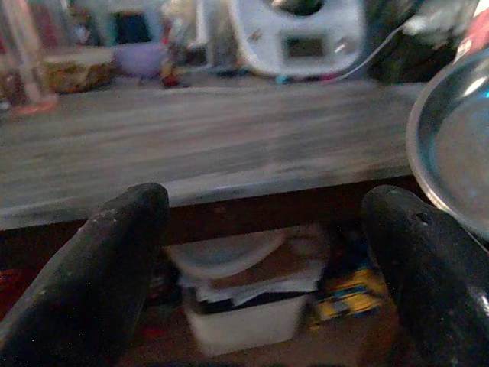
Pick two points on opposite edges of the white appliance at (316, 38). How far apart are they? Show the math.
Real size: about 28.4 cm
Opposite edges: (236, 38), (365, 38)
Size in pixels = 365 - 236 = 129 px
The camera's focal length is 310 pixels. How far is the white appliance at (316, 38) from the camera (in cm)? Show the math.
Distance from the camera = focal length * real size / size in pixels = 310 * 28.4 / 129 = 68.2 cm
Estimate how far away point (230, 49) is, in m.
0.82
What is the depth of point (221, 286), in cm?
74.9
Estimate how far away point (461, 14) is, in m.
0.68
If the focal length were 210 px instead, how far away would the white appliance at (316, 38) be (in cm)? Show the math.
Distance from the camera = focal length * real size / size in pixels = 210 * 28.4 / 129 = 46.2 cm
